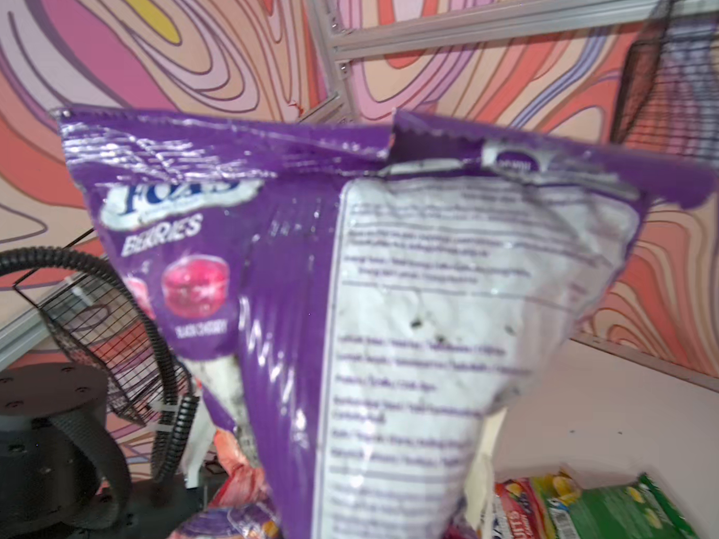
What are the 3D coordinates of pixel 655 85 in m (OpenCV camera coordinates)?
(0.321, -0.186, 0.411)

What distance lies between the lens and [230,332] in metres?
0.06

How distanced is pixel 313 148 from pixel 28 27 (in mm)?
470

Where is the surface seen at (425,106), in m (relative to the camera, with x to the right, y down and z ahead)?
(0.104, -0.248, 0.588)

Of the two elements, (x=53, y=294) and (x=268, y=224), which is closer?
(x=268, y=224)

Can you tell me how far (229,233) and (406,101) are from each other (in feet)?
1.99

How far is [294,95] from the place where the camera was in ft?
1.94

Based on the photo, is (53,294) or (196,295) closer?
(196,295)

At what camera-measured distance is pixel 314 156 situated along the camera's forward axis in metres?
0.06

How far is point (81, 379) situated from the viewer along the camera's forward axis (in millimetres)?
185

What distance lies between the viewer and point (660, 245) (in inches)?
19.45

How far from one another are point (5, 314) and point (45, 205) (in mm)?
122

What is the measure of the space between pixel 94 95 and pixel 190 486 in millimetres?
409

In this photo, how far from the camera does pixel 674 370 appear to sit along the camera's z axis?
55.4 centimetres

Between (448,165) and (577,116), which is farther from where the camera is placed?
(577,116)

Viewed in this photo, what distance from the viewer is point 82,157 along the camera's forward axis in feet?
0.20

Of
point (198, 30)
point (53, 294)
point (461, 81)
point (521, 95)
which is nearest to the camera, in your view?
point (53, 294)

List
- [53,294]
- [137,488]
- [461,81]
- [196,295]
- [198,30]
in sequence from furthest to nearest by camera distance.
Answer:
[461,81] > [198,30] > [53,294] > [137,488] > [196,295]

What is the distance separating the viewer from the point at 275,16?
1.745 ft

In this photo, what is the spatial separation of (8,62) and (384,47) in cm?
44.5

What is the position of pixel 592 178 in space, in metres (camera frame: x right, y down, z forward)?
(0.037, -0.014, 0.059)

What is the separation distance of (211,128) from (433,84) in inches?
22.59

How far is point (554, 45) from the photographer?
0.44m
